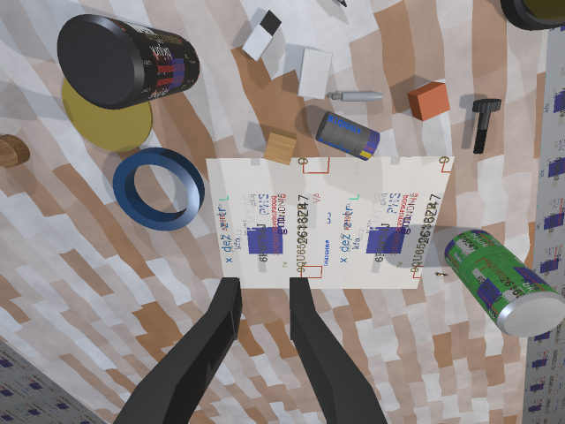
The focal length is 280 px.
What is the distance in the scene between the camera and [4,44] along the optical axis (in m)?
0.284

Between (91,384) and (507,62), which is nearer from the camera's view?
(507,62)

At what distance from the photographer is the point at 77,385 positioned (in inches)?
22.59

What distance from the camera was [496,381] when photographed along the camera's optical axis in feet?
1.764

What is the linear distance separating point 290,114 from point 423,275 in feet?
1.001

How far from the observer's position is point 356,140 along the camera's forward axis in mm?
291

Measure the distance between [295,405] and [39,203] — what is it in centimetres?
59.2

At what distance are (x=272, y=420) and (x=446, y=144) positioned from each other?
2.166ft

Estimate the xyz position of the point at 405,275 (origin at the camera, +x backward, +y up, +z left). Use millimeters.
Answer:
(-417, -95, -184)

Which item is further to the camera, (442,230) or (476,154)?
(442,230)

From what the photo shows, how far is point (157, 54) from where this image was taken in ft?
0.639

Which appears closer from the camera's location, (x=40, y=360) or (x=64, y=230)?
(x=64, y=230)

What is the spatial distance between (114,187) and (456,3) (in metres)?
0.406

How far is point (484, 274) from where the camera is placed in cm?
31.7

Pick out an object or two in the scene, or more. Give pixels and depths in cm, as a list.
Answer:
- block (280, 146): 29.8 cm
- battery (347, 136): 28.9 cm
- can (124, 61): 17.0 cm
- plug (357, 96): 29.2 cm

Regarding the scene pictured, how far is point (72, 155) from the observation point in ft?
1.112

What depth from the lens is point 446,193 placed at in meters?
0.353

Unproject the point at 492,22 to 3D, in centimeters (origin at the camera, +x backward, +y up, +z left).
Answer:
(-26.7, 18.2, -20.1)
